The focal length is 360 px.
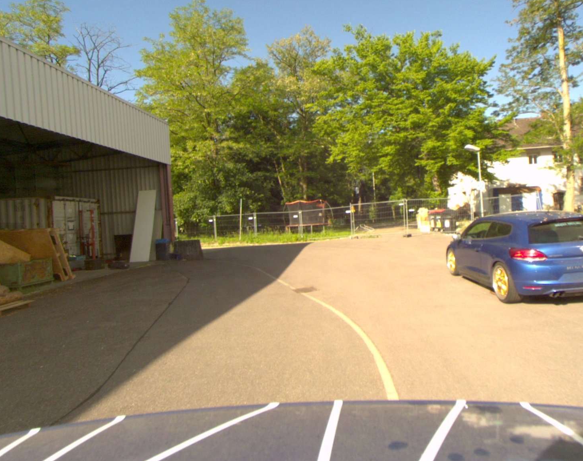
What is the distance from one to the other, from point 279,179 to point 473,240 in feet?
119

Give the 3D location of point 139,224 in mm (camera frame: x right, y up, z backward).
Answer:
(-5881, 255, -15624)

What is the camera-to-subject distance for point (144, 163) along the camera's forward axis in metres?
15.9

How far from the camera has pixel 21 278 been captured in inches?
372

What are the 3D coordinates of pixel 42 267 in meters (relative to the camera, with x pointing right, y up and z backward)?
(-6.03, -0.89, -10.05)

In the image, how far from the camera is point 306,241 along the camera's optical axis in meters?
22.7

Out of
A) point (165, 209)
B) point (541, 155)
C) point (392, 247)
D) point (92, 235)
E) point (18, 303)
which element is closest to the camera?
point (18, 303)

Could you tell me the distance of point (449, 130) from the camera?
23.0 meters

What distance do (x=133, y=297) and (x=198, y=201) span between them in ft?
63.5

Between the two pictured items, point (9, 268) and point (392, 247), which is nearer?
point (9, 268)

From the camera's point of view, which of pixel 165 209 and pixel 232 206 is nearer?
pixel 165 209

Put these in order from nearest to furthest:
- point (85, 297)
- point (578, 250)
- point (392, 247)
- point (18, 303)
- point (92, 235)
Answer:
point (578, 250) → point (18, 303) → point (85, 297) → point (392, 247) → point (92, 235)

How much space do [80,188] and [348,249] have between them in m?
11.4

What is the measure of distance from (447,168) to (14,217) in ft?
91.7

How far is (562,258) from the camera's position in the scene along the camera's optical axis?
4421 mm

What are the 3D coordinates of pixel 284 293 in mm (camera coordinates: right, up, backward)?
(-51, -1446, -8651)

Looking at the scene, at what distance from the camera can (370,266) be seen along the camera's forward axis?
10.3 metres

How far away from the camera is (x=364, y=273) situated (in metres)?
9.45

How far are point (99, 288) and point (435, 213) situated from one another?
18.3m

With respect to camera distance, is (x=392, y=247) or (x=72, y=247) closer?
(x=392, y=247)

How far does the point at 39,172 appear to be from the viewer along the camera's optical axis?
15460 millimetres

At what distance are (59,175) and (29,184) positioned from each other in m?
1.06

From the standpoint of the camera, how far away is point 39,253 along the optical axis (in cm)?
1028
